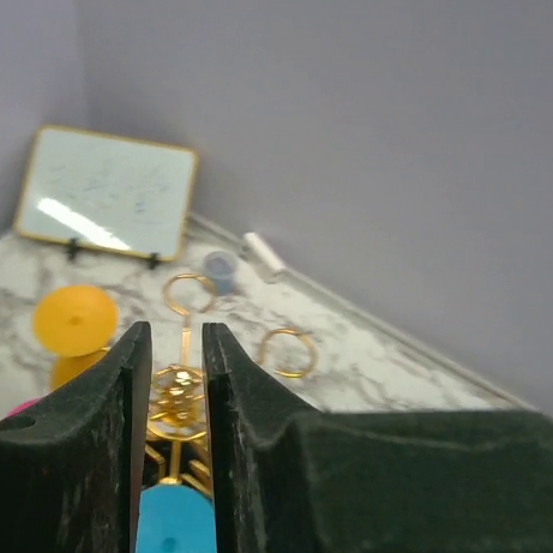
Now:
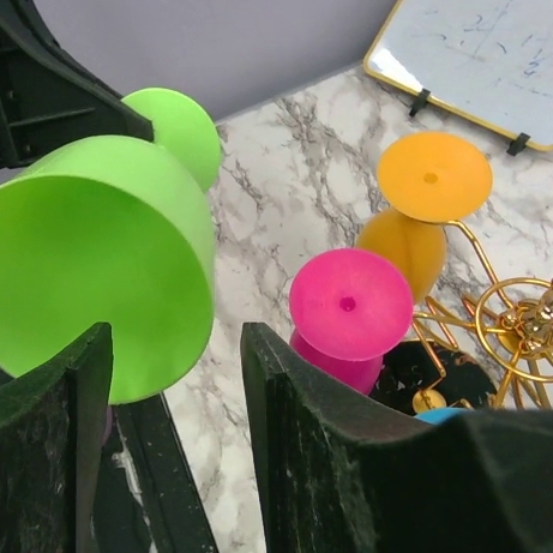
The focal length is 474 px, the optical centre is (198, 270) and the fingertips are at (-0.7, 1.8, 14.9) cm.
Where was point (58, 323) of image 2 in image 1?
out of view
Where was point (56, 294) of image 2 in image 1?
out of view
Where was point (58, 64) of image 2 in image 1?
out of view
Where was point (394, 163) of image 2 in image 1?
[44, 317]
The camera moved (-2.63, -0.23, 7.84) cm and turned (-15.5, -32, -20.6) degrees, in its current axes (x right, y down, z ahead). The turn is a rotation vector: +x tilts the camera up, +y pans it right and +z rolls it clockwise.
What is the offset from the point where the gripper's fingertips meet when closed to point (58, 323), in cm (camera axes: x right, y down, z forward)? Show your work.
Same point in image 1: out of view, so can't triangulate
Estimated depth ≈ 17.2 cm
Right of the camera = (x - centre x) * depth / focal length = (58 - 198) * 17.2 / 474 = -5.1 cm
Down from the camera = (y - centre y) * depth / focal length = (323 - 270) * 17.2 / 474 = 1.9 cm
From the fingertips = (right, down, depth) - fingertips = (-5.1, 1.9, 17.2) - (-0.7, 1.8, 14.9) = (-4.4, 0.1, 2.3) cm
Between the fingers? no
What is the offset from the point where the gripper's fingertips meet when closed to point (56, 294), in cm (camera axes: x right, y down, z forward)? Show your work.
Same point in image 1: out of view, so can't triangulate
Estimated depth ≈ 17.2 cm
Right of the camera = (x - centre x) * depth / focal length = (56 - 198) * 17.2 / 474 = -5.2 cm
Down from the camera = (y - centre y) * depth / focal length = (294 - 270) * 17.2 / 474 = 0.9 cm
From the fingertips = (right, down, depth) - fingertips = (-5.2, 0.9, 17.2) - (-0.7, 1.8, 14.9) = (-4.5, -0.9, 2.3) cm
Between the fingers? no
